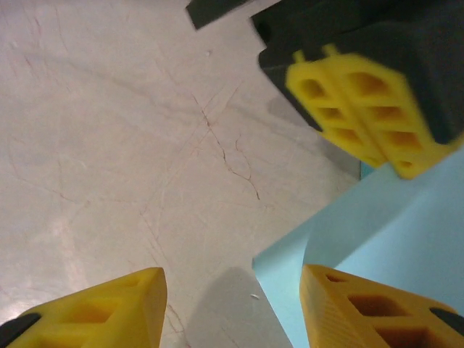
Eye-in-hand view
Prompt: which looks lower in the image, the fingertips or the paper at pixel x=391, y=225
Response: the fingertips

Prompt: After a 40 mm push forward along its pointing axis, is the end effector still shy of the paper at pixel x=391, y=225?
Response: no

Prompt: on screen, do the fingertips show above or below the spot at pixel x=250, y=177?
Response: below

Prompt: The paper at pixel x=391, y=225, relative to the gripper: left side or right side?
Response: right

